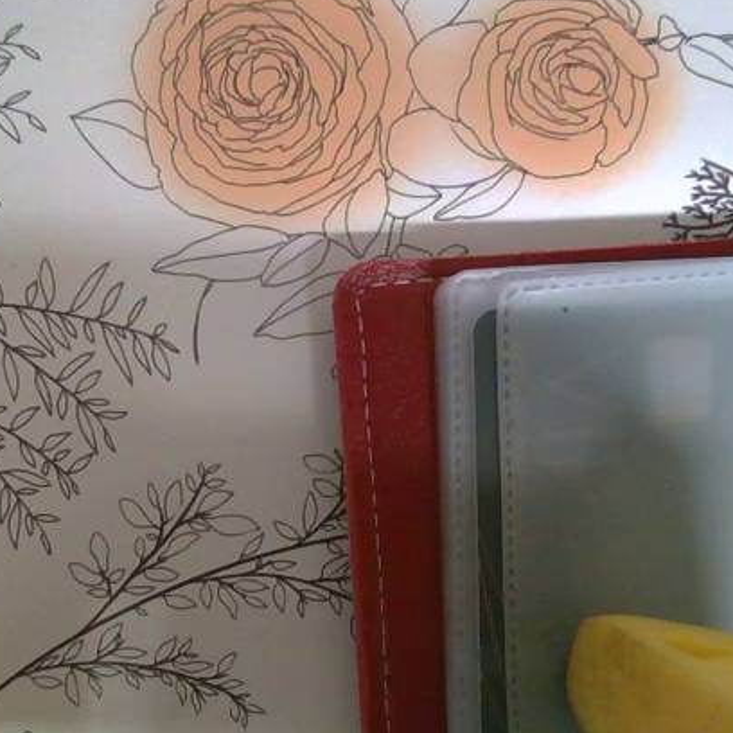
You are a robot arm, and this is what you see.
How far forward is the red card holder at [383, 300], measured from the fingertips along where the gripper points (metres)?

0.021 metres

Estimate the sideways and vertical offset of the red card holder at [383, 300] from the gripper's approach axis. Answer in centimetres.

Right 1.4 centimetres; up 4.2 centimetres

